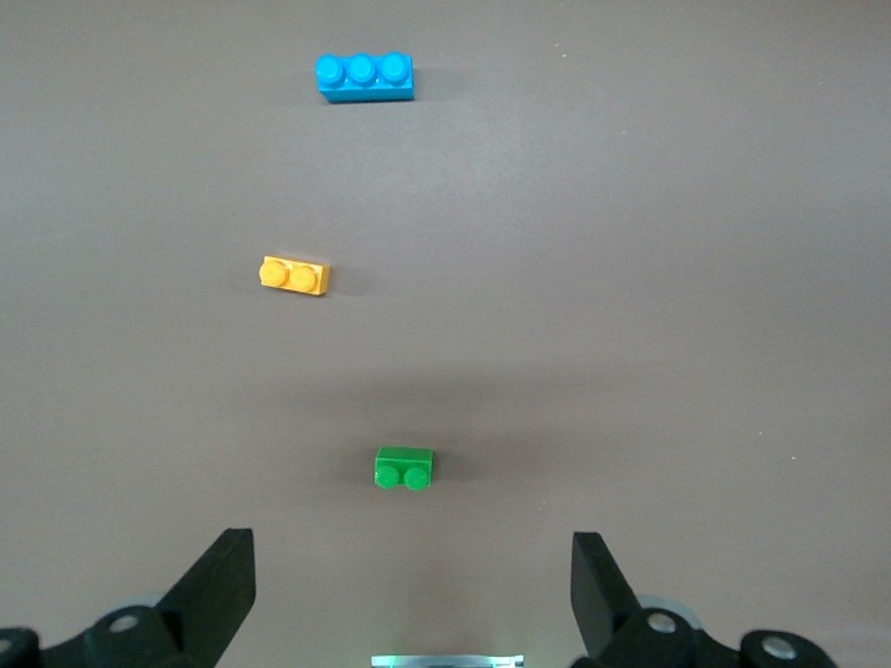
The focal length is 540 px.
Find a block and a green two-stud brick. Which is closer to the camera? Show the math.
Block: pixel (359, 77), depth: about 52.4 cm
Green two-stud brick: pixel (407, 466), depth: about 59.7 cm
Comparison: 52.4 < 59.7
Closer to the camera: block
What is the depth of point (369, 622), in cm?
68.0
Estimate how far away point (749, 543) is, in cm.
65.9
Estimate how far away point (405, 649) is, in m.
0.687
